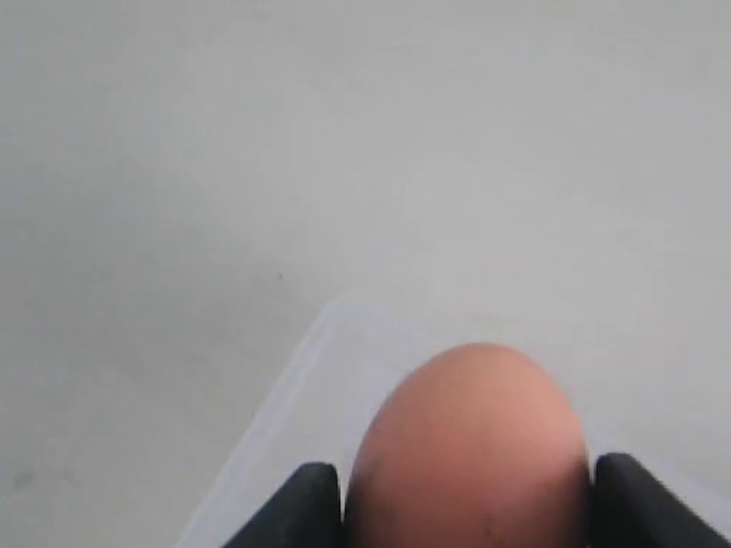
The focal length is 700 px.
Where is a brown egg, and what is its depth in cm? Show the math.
Pixel: (468, 494)
Edges: (347, 510), (585, 520)
Size in the image = sqrt((585 - 347)**2 + (520 - 510)**2) = 238 px
Real size ~ 3.8 cm
Depth = focal length * real size / size in the image = 700 * 3.8 / 238 = 11.2 cm
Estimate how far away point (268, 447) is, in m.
0.248
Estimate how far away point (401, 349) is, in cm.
24.1
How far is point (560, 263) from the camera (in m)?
0.230
